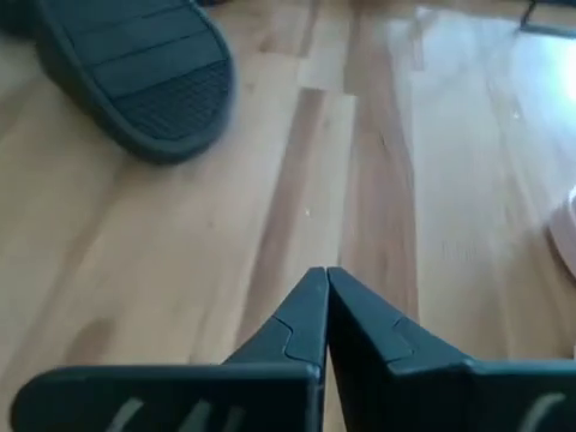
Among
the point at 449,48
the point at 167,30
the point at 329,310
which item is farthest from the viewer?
the point at 449,48

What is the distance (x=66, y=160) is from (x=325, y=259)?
17.4 cm

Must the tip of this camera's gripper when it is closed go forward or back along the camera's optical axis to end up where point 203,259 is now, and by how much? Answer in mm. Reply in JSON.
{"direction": "forward", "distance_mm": 100}

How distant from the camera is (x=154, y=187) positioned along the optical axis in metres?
0.237

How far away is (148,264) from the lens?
0.674ft

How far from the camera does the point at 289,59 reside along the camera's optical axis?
0.330m

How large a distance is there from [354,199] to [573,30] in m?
0.352

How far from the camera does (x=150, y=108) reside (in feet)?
0.730

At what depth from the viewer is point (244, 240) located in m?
0.218

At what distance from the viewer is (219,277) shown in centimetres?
20.3

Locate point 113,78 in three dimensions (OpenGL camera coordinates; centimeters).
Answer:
(-10.0, 7.9, -22.4)

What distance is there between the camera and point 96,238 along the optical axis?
213 mm

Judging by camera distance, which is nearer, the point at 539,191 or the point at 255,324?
the point at 255,324

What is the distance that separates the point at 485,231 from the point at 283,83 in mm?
185

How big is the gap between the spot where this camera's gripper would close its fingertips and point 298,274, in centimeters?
10.0

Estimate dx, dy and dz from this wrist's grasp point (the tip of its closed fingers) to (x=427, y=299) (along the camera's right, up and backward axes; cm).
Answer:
(6.2, -2.5, -9.5)

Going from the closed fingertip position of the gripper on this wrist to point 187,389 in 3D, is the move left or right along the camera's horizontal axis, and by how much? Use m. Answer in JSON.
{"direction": "left", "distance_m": 0.021}

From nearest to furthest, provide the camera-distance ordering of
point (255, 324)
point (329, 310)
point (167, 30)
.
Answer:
point (329, 310) < point (255, 324) < point (167, 30)

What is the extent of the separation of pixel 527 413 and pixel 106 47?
263mm

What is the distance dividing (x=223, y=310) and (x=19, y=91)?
23.1 centimetres

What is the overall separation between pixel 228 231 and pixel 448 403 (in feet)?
0.619

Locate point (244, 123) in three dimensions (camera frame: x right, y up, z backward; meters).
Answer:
(-0.031, 0.066, -0.278)

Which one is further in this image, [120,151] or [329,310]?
[120,151]

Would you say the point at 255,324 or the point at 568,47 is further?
the point at 568,47

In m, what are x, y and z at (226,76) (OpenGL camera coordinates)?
(-0.039, 0.088, -0.245)

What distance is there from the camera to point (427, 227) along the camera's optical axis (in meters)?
0.233

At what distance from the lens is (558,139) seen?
11.48 inches
